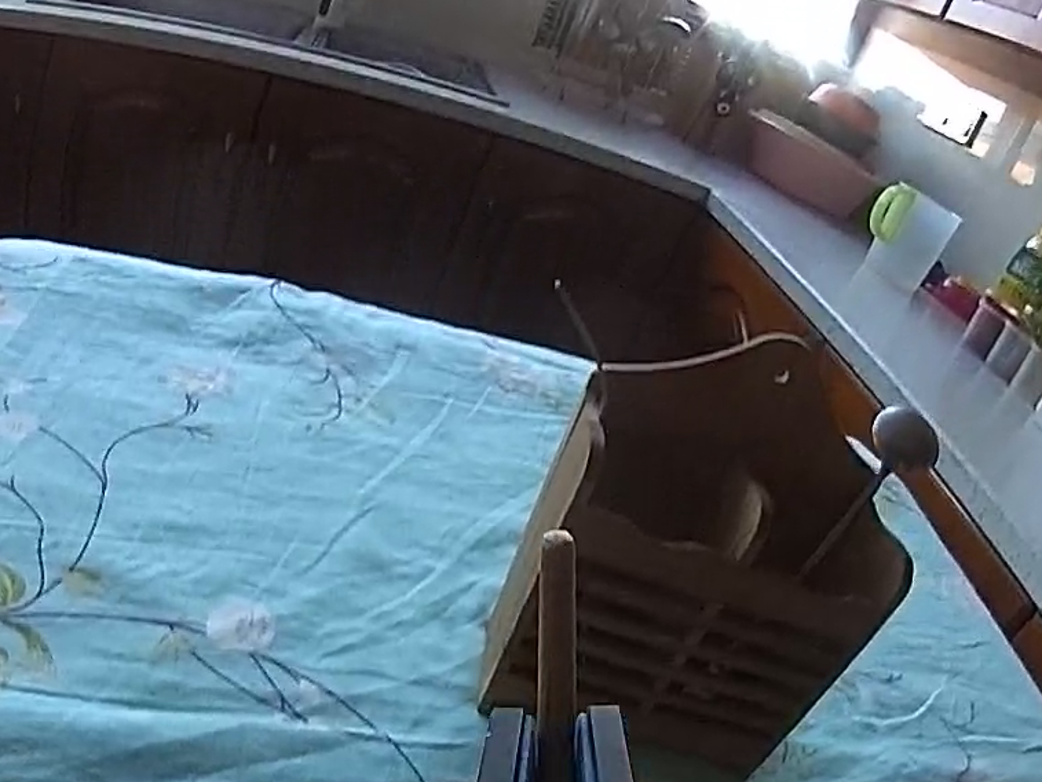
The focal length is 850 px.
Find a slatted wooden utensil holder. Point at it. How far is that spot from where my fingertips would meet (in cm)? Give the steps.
Where the fingertips would meet: at (543, 737), depth ~ 13.1 cm
Slatted wooden utensil holder: at (697, 478), depth ~ 35.5 cm
Ahead = object depth - fingertip depth = 35.5 - 13.1 = 22.4 cm
Right of the fingertips ~ 6.4 cm
Down from the fingertips ~ -5.0 cm
Total distance = sqrt(ahead**2 + right**2 + down**2) = sqrt(22.4**2 + 6.4**2 + (-5.0)**2) = 23.8 cm
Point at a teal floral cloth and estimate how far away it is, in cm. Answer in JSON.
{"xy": [108, 646], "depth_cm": 31.2}
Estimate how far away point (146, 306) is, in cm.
51.0
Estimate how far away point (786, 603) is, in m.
0.331
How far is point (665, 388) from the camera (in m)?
0.342
